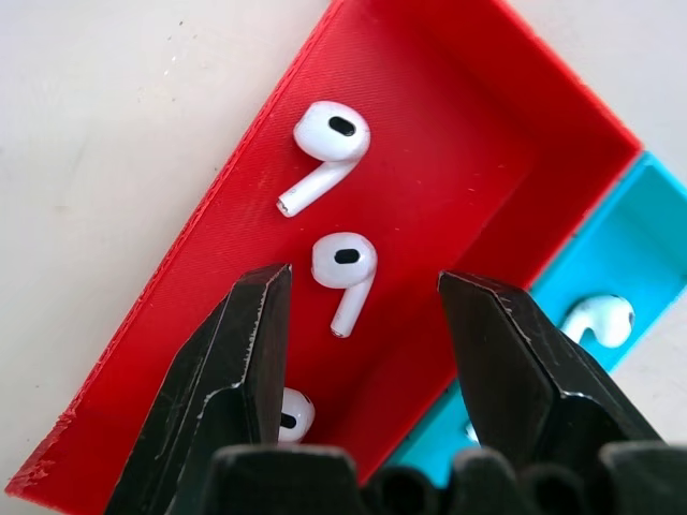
1. Distance between the tray near (x=451, y=138) and the point at (x=646, y=196) please
approx 0.055 m
2. Distance between the point at (x=627, y=369) and the point at (x=369, y=232) please
approx 0.105 m
3. Distance between the point at (x=148, y=89) and the point at (x=75, y=171) please
approx 0.027 m
4. Distance between the point at (x=672, y=318) and the point at (x=191, y=122) please
approx 0.163 m
